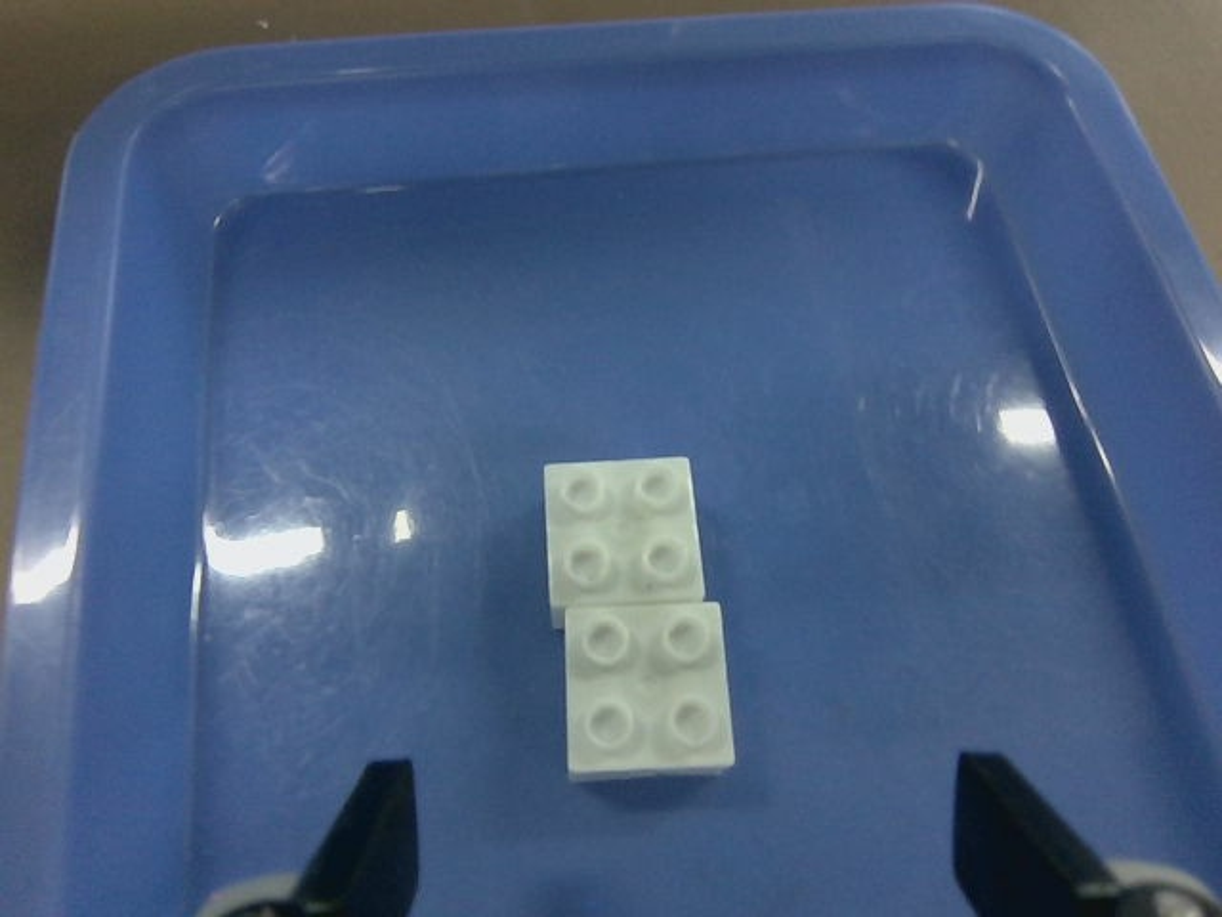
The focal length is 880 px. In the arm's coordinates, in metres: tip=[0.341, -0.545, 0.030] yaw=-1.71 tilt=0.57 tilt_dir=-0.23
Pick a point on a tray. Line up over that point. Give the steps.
Tray: at (867, 262)
Spot straight below the gripper: (667, 800)
Offset right in the picture ≈ 0.060 m
Offset up in the picture ≈ 0.138 m
Picture right, in the arm's axes = (cos(yaw), sin(yaw)) = (cos(-1.71), sin(-1.71)) = (-0.139, -0.990)
Picture up, in the arm's axes = (-sin(yaw), cos(yaw)) = (0.990, -0.139)
Move = offset right × picture right + offset up × picture up = 0.060 × (-0.139, -0.990) + 0.138 × (0.990, -0.139) = (0.128, -0.079) m
Goal = tip + move = (0.341, -0.545) + (0.128, -0.079) = (0.469, -0.624) m
Length of the move = √(0.128² + (-0.079)²) = 0.150 m
Already lined up (within 0.02 m)? 0.150 ≥ 0.02, so no
